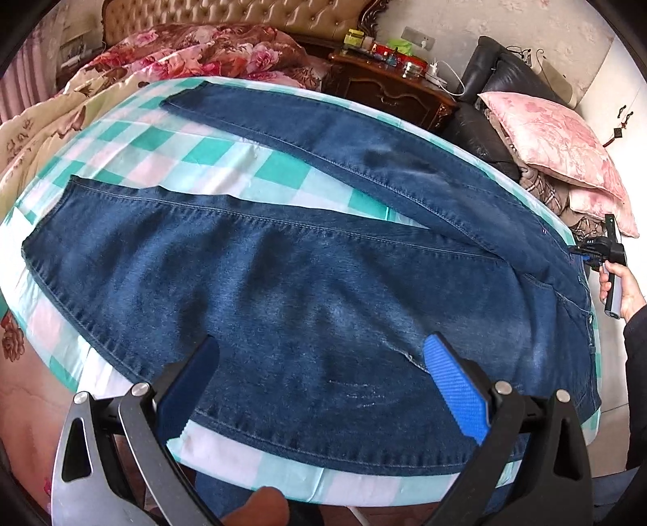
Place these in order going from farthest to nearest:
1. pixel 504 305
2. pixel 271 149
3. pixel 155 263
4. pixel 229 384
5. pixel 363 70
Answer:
pixel 363 70
pixel 271 149
pixel 504 305
pixel 155 263
pixel 229 384

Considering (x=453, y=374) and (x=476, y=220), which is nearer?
(x=453, y=374)

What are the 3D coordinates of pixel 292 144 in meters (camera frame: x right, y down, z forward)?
(-0.040, -0.162, 0.306)

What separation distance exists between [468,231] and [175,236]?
318mm

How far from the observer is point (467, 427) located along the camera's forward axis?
0.062 m

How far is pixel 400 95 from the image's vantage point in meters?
0.844

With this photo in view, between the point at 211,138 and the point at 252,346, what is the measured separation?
29.6 cm

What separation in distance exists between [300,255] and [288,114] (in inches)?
10.70

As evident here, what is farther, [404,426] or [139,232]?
[139,232]

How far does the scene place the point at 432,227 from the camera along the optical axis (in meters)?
0.269

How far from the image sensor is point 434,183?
29.2 cm

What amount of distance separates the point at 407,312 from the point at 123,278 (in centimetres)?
26.4

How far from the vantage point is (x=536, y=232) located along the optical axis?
0.341m

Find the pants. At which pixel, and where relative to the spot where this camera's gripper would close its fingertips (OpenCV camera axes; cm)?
(324,304), offset (0.2, -0.3, 7.4)

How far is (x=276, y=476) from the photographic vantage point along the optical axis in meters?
0.135

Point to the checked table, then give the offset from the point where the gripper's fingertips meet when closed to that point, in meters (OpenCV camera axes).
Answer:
(210,154), offset (-0.148, -0.183, 0.155)

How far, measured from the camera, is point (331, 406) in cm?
16.4

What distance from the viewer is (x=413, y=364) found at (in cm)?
19.1

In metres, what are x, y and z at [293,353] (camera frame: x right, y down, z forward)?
(-0.021, 0.066, 0.179)
